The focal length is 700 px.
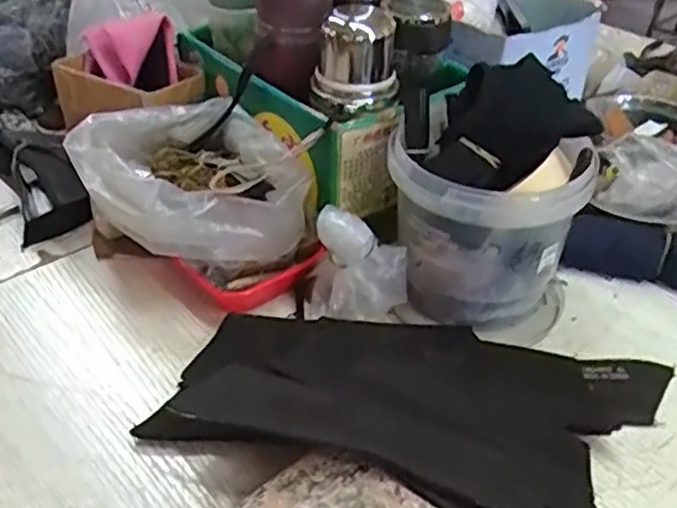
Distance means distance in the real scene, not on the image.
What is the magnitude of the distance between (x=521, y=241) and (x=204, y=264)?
0.26 m

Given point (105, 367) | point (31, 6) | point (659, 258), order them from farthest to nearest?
point (31, 6) > point (659, 258) > point (105, 367)

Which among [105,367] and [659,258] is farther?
[659,258]

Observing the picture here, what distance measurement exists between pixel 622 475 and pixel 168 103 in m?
0.49

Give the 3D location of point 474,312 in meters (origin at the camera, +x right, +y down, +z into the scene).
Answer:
(0.112, 0.048, 0.577)

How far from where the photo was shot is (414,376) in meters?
0.51

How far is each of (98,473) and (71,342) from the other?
13.7 centimetres

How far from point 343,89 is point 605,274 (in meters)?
0.30

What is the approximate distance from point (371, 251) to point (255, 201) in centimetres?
10.2

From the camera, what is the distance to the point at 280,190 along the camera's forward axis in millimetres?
579

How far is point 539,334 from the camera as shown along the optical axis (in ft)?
1.93

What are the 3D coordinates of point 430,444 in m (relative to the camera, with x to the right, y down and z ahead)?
(0.060, 0.125, 0.462)

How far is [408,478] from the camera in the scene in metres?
0.43

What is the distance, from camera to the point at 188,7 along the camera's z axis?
983mm

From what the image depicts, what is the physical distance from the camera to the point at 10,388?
536 mm

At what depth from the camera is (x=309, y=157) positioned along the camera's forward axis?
1.896 ft

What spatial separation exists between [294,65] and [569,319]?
0.33 meters

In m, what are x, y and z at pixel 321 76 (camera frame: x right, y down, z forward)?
(-0.015, -0.152, 0.602)

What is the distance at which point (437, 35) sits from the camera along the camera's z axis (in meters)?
0.61

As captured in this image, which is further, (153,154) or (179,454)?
(153,154)

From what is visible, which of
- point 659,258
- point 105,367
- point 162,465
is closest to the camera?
point 162,465

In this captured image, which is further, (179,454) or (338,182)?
(338,182)

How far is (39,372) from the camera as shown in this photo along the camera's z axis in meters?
0.55
